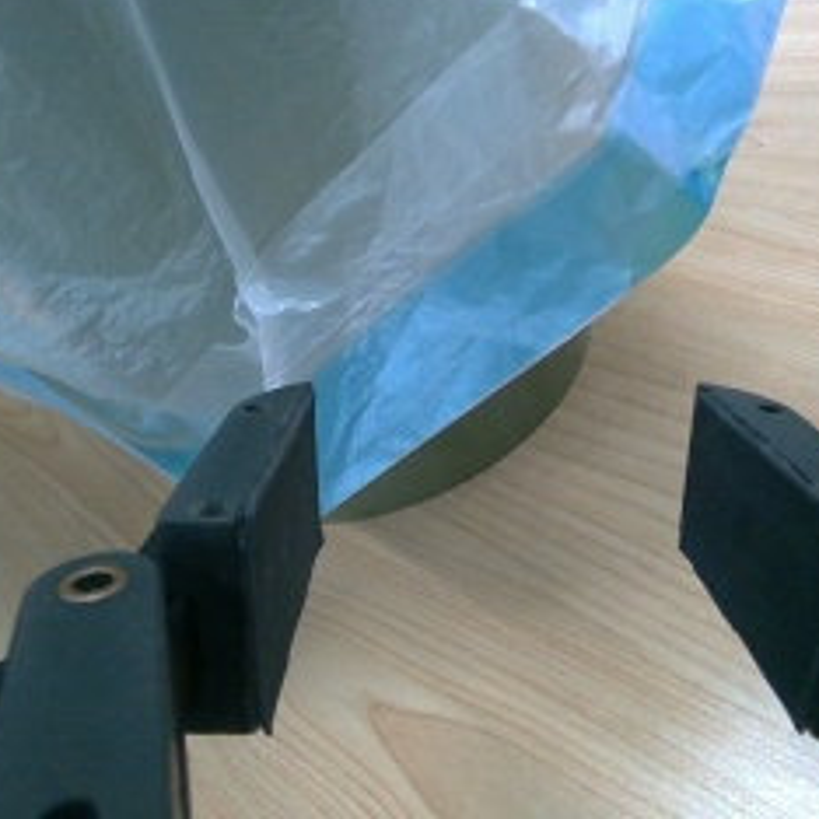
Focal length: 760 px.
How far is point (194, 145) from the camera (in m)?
0.14
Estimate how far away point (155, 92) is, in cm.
13.2
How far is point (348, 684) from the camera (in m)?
0.20
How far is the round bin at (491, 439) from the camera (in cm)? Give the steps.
Real span ≈ 8.6 cm
Edge pixels: (372, 516), (582, 365)
Span in pixels = √((582 - 372)² + (516 - 365)²) = 259 px
Depth = focal length · real span / span in pixels = 760 · 8.6 / 259 = 25.2 cm
